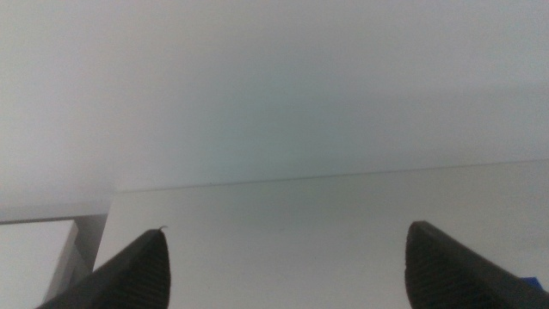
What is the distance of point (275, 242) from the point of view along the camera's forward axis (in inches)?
24.78

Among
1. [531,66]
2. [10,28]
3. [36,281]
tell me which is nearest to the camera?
[10,28]

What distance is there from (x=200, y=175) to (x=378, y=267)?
13.31 inches

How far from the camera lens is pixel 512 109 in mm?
689

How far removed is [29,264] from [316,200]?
1.536ft

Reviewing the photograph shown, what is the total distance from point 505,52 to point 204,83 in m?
0.470

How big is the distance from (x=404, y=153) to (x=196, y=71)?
40.4 cm

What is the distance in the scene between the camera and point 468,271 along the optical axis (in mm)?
86

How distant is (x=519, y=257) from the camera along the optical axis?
0.600 m

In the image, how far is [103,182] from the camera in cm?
68.8

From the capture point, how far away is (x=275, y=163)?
0.703 meters

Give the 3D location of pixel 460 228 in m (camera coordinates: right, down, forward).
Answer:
(0.307, 0.122, 0.646)

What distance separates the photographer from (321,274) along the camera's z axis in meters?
0.584

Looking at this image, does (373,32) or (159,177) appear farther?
(159,177)

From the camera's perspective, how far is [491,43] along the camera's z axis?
600mm

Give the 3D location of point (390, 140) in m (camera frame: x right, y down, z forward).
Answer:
(0.208, -0.025, 0.701)

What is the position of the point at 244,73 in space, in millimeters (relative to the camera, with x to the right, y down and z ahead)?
(-45, -122, 586)

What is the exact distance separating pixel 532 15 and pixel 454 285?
0.637 meters

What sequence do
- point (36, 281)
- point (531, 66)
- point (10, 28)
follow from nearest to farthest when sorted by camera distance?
point (10, 28) < point (36, 281) < point (531, 66)

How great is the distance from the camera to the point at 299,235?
0.640m

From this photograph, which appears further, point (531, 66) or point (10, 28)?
point (531, 66)

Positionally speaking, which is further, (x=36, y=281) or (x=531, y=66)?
(x=531, y=66)

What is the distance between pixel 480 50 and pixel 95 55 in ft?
1.872
